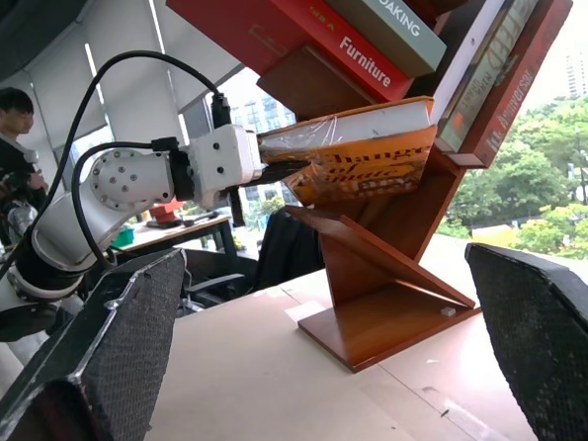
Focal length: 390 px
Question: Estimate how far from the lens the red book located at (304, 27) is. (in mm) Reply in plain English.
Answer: About 339 millimetres.

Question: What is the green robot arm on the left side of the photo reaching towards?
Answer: The arm is white, not green; it's reaching towards a book.

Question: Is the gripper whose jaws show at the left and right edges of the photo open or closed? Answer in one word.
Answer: Open

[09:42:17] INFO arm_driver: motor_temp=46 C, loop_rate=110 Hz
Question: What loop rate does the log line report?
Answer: 110 Hz

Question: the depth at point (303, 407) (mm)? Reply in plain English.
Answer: 395 millimetres.

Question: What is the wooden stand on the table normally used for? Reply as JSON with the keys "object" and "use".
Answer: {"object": "wooden stand", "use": "holding and displaying books"}

